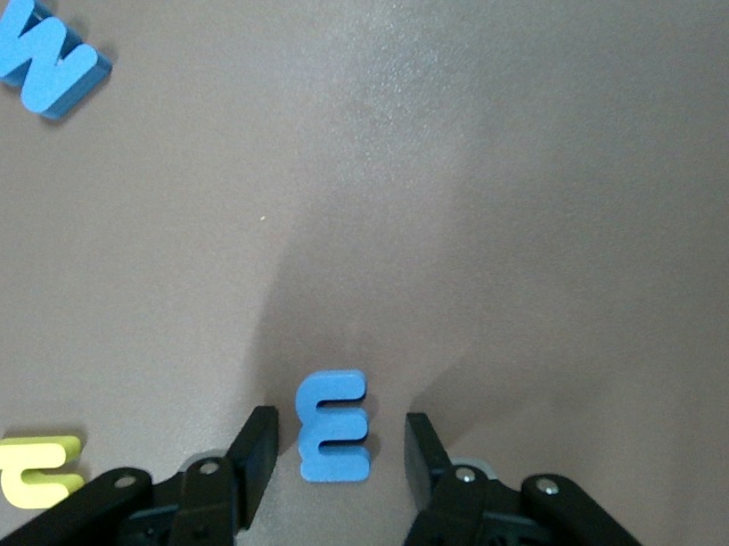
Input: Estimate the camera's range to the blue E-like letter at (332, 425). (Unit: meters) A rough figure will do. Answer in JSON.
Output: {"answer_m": 0.15}
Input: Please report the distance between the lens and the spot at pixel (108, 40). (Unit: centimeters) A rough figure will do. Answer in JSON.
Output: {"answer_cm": 16}
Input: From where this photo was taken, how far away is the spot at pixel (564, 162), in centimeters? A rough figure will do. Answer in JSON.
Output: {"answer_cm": 15}
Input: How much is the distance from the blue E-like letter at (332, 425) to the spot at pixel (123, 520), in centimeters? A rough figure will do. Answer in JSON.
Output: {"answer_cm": 7}
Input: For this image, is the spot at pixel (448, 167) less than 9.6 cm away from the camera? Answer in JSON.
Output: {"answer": false}
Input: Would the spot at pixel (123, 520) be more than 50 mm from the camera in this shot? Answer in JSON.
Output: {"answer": true}
